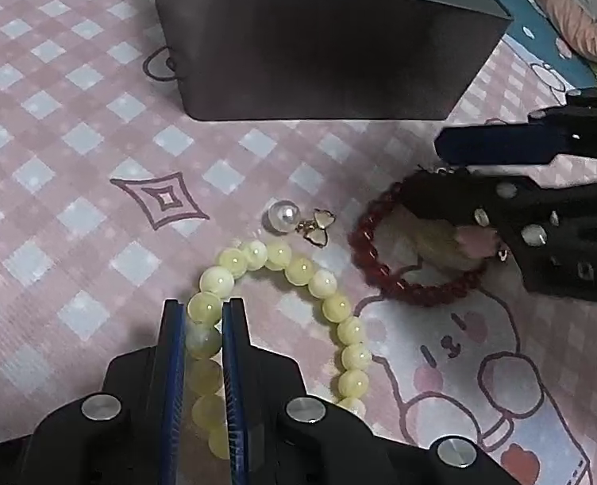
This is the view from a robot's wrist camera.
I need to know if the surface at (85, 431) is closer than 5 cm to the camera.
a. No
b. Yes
a
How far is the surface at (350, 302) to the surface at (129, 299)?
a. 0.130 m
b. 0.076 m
b
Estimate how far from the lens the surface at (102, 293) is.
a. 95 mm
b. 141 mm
b
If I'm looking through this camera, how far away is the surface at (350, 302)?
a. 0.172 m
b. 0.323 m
a
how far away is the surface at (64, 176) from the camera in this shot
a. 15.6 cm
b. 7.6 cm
a
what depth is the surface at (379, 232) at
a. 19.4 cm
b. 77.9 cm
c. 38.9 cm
a
